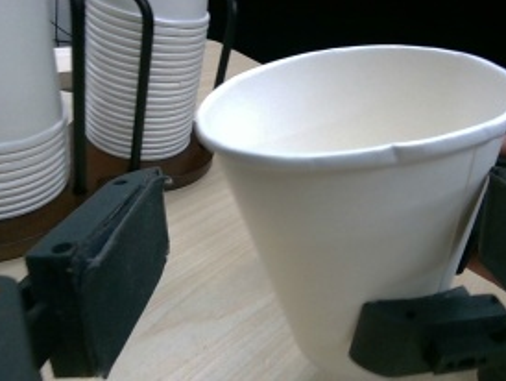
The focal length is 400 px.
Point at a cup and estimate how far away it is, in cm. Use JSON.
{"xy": [351, 134], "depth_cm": 13.8}
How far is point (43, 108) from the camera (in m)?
0.197
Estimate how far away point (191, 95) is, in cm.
27.8
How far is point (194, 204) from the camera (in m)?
0.273
